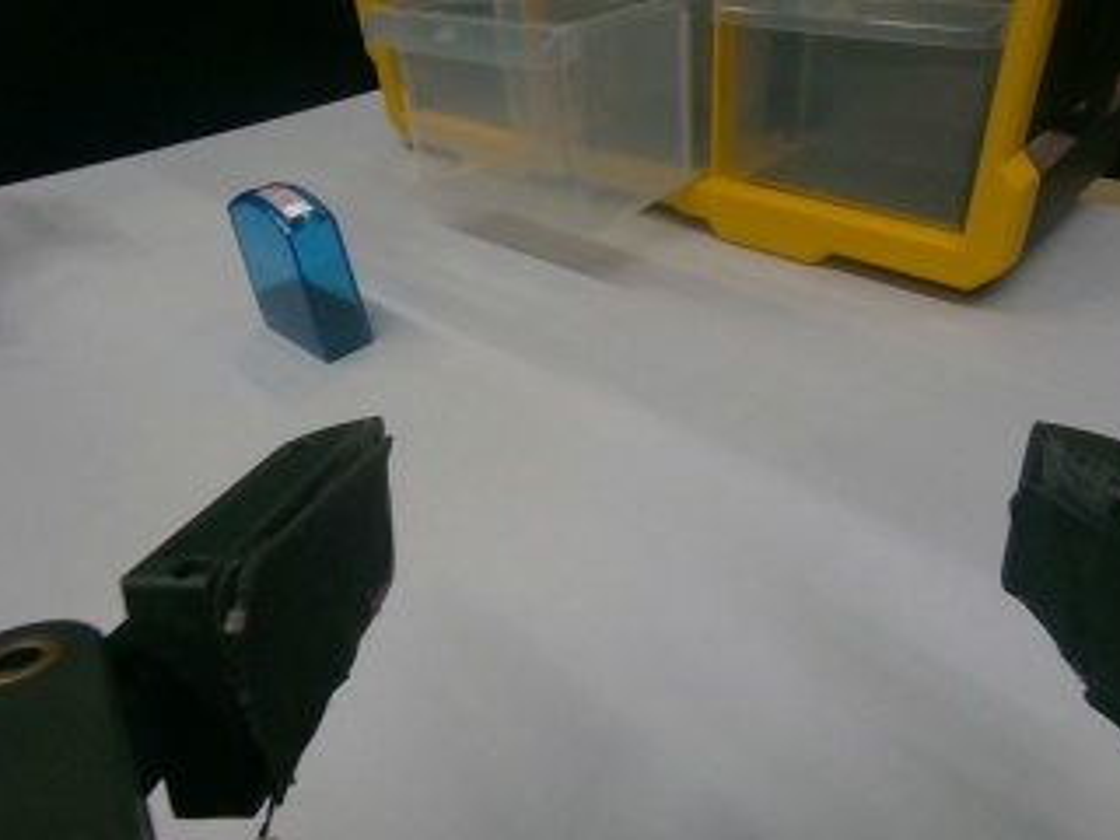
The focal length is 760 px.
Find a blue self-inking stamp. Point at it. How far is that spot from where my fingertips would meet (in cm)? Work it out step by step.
Where the fingertips would meet: pixel (681, 463), depth ≈ 11.2 cm
Blue self-inking stamp: pixel (306, 288), depth ≈ 27.1 cm
Ahead = object depth - fingertip depth = 27.1 - 11.2 = 15.9 cm
Right of the fingertips ≈ -12.1 cm
Down from the fingertips ≈ -5.3 cm
Distance = sqrt(ahead^2 + right^2 + down^2) = sqrt(15.9^2 + (-12.1)^2 + (-5.3)^2) = 20.7 cm
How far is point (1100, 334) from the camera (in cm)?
27.6
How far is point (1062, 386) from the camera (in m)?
0.251
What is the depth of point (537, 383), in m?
0.269
